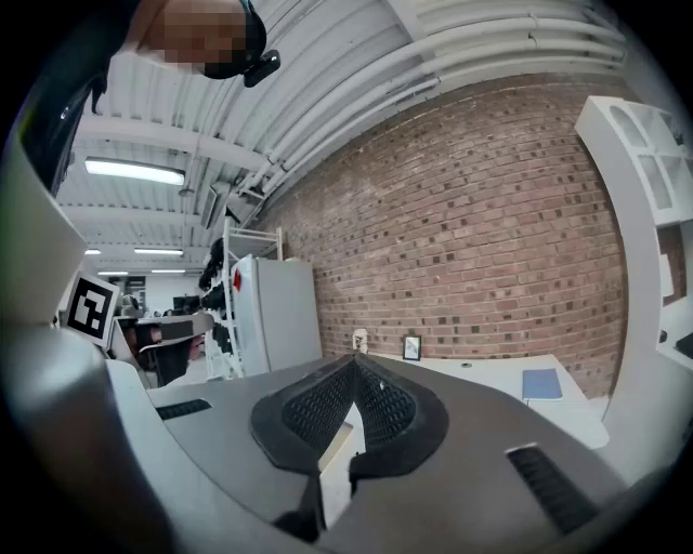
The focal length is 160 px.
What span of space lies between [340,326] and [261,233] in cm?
124.3

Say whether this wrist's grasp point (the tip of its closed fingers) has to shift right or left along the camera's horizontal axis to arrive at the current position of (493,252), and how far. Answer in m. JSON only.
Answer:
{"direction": "right", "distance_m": 0.715}

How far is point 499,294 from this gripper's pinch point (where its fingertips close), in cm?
92.8

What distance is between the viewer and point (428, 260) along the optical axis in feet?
2.92

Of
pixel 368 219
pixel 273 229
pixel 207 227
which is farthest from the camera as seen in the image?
pixel 207 227

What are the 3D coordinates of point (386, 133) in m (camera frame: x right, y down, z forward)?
(0.246, -1.102, 1.023)

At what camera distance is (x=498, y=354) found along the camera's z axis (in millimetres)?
642

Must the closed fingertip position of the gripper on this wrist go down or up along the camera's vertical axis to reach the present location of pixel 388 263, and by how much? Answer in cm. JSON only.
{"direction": "up", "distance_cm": 12.8}

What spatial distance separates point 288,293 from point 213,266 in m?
1.30

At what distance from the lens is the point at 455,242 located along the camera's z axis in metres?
0.80

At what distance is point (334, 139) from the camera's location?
1139mm

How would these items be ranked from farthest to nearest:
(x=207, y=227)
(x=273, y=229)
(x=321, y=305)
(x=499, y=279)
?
(x=207, y=227)
(x=273, y=229)
(x=321, y=305)
(x=499, y=279)

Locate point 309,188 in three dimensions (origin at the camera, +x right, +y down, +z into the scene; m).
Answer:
(-0.471, -0.900, 1.553)

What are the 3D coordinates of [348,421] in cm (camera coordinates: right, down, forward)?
(-2.2, 51.8, 46.2)

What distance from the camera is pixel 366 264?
1.14 metres

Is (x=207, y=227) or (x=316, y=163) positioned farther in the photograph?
(x=207, y=227)

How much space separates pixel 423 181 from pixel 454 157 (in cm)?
24.3

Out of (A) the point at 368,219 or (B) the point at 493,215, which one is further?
(A) the point at 368,219

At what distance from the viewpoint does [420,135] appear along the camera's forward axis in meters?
0.87

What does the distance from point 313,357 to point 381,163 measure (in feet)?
5.27

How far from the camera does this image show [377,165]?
3.531ft

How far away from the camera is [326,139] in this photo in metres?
1.17

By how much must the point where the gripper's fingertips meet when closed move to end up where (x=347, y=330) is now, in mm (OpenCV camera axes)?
(-50, 386, 1141)

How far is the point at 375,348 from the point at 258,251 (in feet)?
5.84

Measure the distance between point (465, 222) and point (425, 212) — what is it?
0.24m

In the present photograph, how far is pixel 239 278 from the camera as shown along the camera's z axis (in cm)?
103.9

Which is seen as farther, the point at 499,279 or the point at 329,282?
the point at 329,282
